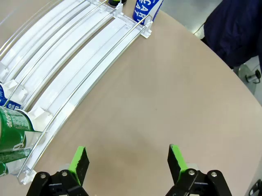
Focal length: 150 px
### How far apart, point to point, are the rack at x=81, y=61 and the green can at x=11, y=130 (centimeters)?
Just about 17.8cm.

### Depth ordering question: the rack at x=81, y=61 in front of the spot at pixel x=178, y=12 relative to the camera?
yep

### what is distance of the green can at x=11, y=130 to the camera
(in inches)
The green can at x=11, y=130 sits about 4.5in away.

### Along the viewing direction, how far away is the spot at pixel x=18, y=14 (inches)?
The spot at pixel x=18, y=14 sits about 10.1in away.

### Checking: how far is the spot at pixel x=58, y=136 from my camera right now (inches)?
Looks like 9.0in.

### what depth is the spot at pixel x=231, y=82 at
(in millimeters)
317mm or so.

